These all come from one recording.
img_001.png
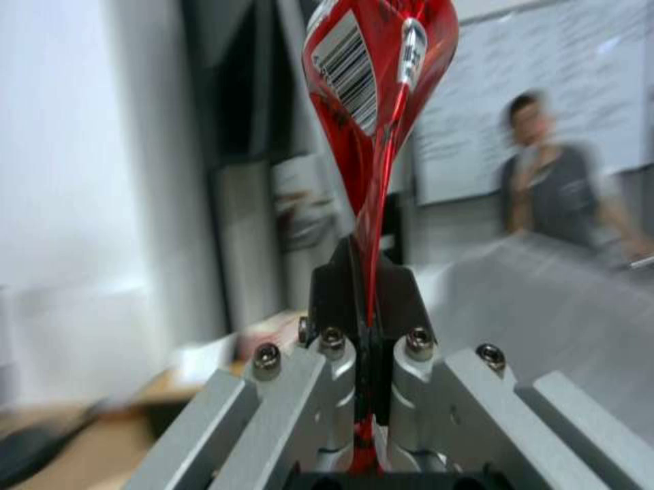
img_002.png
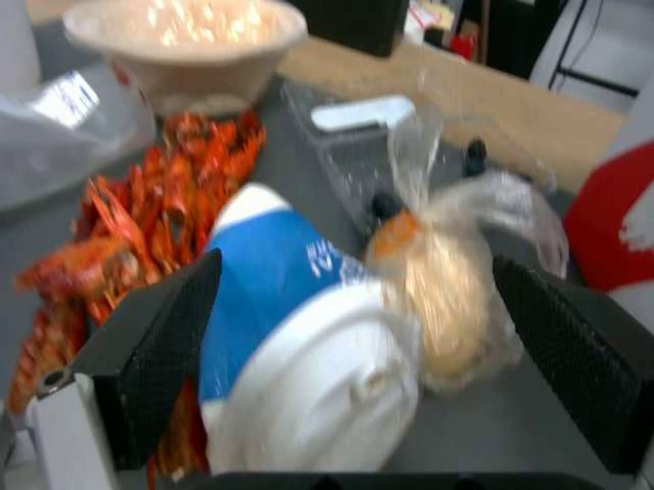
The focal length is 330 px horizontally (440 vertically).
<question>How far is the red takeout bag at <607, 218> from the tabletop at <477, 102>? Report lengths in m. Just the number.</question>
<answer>0.22</answer>
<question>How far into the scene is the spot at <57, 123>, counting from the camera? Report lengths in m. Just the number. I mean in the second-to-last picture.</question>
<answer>0.69</answer>
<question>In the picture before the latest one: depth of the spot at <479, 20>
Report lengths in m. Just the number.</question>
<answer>2.06</answer>
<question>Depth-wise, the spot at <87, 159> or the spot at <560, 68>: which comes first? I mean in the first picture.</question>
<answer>spot at <87, 159></answer>
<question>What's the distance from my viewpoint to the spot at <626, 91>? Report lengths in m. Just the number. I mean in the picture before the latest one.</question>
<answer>1.96</answer>
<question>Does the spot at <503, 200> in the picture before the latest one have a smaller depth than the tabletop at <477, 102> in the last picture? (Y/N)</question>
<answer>N</answer>
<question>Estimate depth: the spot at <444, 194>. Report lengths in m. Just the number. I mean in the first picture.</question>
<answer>2.31</answer>
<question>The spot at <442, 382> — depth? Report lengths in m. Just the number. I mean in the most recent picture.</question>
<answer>0.18</answer>
